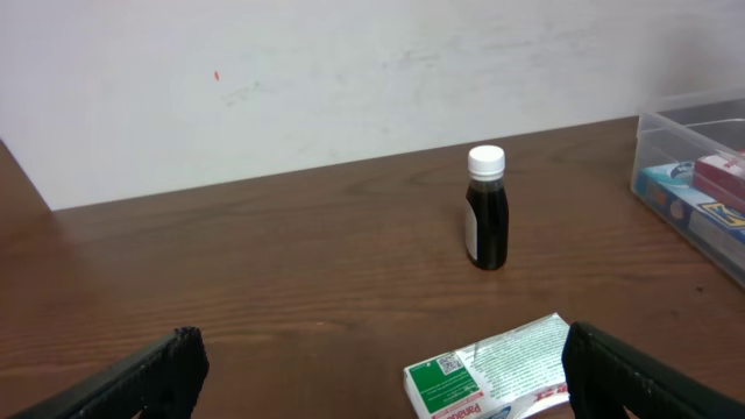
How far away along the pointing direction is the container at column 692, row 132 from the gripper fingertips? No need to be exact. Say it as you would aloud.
Two hundred thirty-nine millimetres.
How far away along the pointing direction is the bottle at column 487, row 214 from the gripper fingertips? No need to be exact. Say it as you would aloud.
Two hundred twenty-four millimetres.
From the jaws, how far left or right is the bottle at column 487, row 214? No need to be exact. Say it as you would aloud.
Right ninety-eight millimetres.
